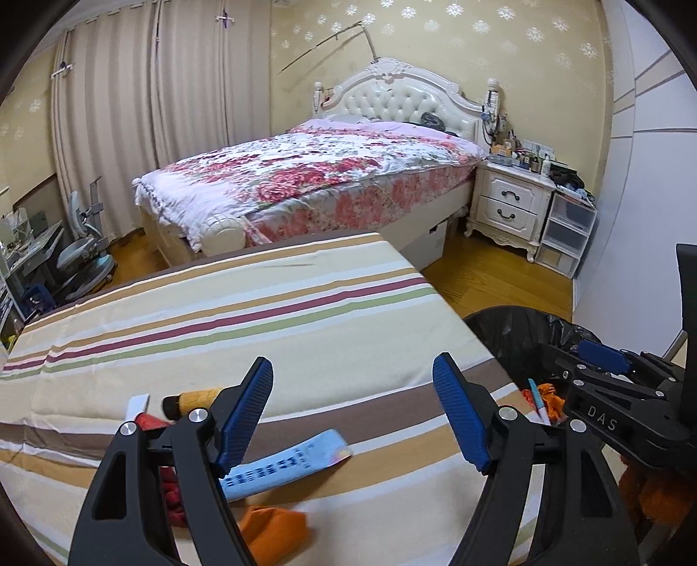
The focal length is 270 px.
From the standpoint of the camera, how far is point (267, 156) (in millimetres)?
1009

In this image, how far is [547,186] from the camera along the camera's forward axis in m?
1.208

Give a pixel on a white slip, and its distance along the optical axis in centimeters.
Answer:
(137,405), 16.4 centimeters

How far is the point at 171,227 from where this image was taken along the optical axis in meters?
0.604

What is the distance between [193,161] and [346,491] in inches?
67.66

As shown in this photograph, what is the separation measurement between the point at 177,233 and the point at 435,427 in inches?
28.10

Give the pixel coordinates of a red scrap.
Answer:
(172, 492)

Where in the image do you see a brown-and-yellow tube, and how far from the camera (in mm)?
(192,401), 156 mm

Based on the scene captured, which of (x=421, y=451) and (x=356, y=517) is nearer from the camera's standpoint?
(x=356, y=517)

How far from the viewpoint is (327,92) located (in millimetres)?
2272

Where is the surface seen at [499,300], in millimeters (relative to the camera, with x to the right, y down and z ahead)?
(757, 42, 1230)

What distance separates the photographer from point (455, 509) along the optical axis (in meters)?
0.115

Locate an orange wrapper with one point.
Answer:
(275,529)

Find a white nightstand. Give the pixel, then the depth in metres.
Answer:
(510, 205), 1.433 metres

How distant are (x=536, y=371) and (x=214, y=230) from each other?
606mm

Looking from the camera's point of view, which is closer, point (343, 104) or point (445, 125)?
point (445, 125)

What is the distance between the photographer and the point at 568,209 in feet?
3.997

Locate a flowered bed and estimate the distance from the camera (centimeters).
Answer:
(305, 174), 67.6 centimeters

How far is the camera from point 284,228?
60.5 cm

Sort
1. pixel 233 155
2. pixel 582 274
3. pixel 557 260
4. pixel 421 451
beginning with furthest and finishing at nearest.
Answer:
pixel 557 260
pixel 582 274
pixel 233 155
pixel 421 451

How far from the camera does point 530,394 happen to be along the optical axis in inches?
11.99

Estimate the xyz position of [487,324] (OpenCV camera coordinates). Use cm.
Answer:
(20.1, 4.8, 36.1)

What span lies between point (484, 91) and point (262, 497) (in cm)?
235.1
